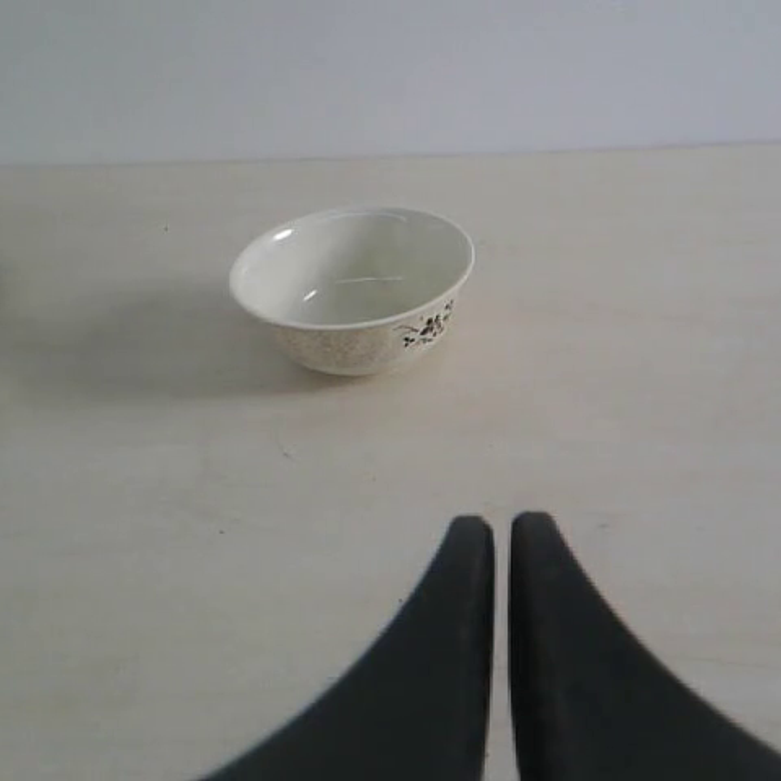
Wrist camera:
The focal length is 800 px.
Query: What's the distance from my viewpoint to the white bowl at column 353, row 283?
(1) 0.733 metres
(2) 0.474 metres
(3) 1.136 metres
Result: 2
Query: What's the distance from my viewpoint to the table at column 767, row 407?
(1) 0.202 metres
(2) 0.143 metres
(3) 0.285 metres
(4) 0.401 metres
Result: 4
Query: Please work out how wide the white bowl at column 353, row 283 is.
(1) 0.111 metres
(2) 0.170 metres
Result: 1
